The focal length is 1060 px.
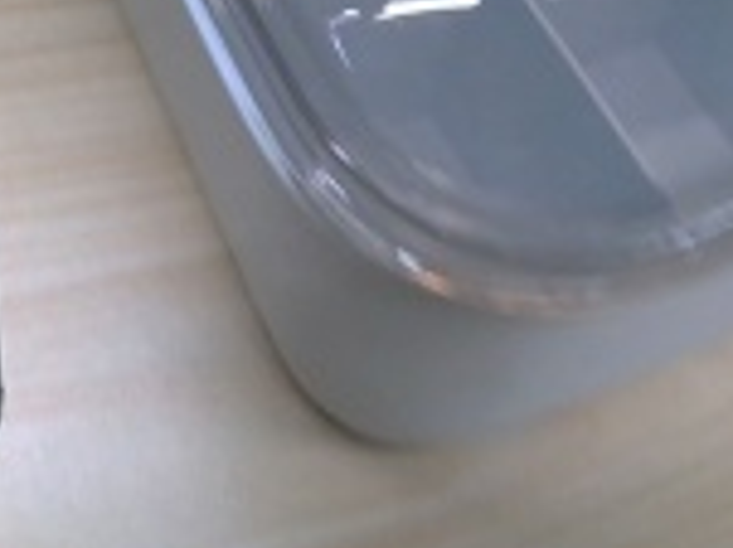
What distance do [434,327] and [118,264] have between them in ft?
0.28

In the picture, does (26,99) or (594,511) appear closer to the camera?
(594,511)

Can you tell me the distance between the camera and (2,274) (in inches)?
8.41

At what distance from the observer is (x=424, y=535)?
0.647ft

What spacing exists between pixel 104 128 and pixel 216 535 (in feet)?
0.31

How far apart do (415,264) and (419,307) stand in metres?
0.02

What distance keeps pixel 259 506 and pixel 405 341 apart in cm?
5.1

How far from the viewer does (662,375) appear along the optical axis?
0.22 meters

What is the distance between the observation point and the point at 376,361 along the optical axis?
0.18 meters

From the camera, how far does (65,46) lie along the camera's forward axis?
24.4cm

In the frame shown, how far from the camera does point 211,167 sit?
8.17 inches

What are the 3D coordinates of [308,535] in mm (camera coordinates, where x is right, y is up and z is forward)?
(-11, -47, 195)

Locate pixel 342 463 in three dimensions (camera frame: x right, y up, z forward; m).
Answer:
(-0.005, -0.035, 0.202)

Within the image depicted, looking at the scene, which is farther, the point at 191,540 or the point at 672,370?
the point at 672,370

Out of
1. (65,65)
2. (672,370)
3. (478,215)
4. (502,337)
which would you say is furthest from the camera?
(65,65)

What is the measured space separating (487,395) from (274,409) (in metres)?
0.04

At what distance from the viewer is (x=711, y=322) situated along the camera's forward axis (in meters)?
0.21

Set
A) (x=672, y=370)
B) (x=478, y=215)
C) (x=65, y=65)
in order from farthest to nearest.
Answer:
(x=65, y=65) → (x=672, y=370) → (x=478, y=215)

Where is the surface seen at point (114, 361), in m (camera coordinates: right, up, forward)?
(-0.050, -0.017, 0.207)

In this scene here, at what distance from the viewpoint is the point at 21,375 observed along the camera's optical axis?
0.20 meters

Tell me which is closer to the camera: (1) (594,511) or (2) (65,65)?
(1) (594,511)

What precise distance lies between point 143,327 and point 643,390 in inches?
3.96

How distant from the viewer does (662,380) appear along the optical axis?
21.7cm
